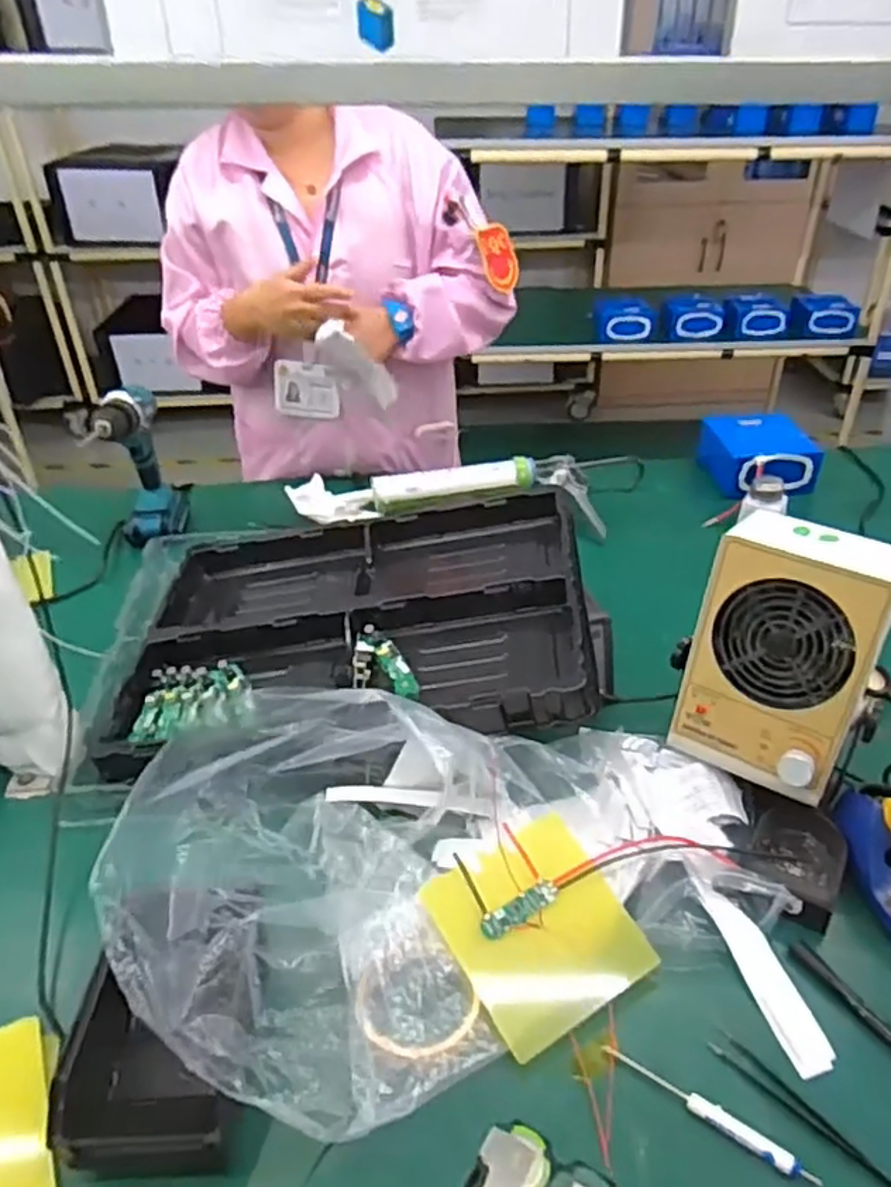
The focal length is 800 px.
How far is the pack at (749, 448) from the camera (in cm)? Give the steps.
Edge pixels: (695, 456), (822, 452)
Actual span ≈ 20.1 cm
Apparent span = √((822 - 695)² + (456 - 452)²) = 127 px
Distance from the camera = focal length · actual span / apparent span = 800 · 20.1 / 127 = 126.6 cm
